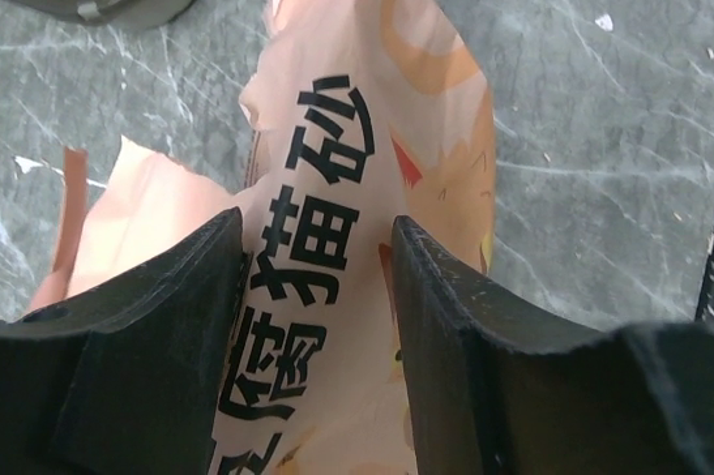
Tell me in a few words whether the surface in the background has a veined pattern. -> Yes, pale marble-like veins.
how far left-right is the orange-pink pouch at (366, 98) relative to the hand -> Maybe 0.013 meters to the right.
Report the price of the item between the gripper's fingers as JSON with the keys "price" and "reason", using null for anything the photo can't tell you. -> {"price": null, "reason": "No price can be read in the photo, and it can't be judged from looks alone."}
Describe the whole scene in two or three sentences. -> Two dark gripper fingers reach in from the bottom of the view, on either side of a crumpled, torn orange-pink package with large black Chinese characters. It is over a grey, marble-like surface with pale veins and a few small light scraps. Part of a dark, rounded object shows at the top left.
